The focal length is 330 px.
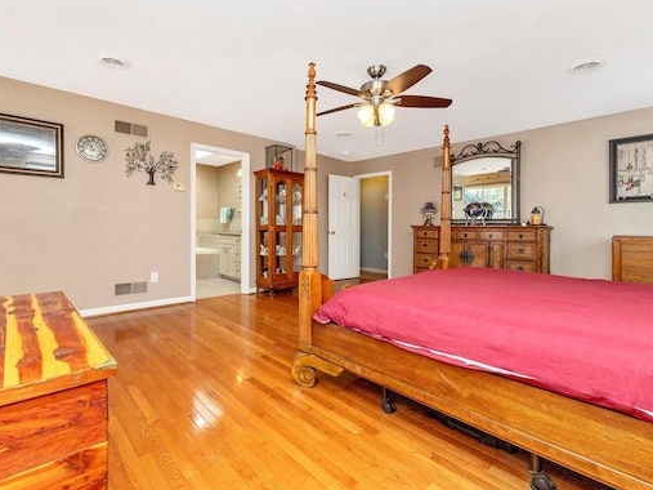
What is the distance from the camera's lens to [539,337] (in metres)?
1.45

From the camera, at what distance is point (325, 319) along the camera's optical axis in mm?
2159

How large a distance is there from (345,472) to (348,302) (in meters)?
0.83

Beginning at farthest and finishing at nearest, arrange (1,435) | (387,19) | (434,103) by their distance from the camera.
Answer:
(434,103) → (387,19) → (1,435)

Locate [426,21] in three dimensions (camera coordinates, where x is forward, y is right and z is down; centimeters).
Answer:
(212, 65, -147)

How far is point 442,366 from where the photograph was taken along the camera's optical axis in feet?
5.51

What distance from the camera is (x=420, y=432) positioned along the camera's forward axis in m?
1.85

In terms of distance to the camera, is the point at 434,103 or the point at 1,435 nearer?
the point at 1,435

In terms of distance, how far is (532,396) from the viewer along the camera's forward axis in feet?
4.74

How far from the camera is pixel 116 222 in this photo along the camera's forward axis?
3.60 metres

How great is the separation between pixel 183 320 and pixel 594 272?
4825mm

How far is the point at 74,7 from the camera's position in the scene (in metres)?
1.87

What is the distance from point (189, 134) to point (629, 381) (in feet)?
14.5

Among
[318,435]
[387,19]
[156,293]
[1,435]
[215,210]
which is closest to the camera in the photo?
[1,435]

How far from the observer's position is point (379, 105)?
2508 millimetres

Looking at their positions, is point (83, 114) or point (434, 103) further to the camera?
point (83, 114)

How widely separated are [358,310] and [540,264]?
3357 mm

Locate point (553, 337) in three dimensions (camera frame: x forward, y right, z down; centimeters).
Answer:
(142, 90, 36)

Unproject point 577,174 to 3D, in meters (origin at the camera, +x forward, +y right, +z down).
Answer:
(4.26, 3.08, -0.89)

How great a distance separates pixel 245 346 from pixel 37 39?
2.86 meters

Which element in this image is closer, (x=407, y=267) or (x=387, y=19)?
(x=387, y=19)

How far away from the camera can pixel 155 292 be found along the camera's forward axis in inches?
156

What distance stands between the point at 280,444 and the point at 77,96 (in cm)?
383
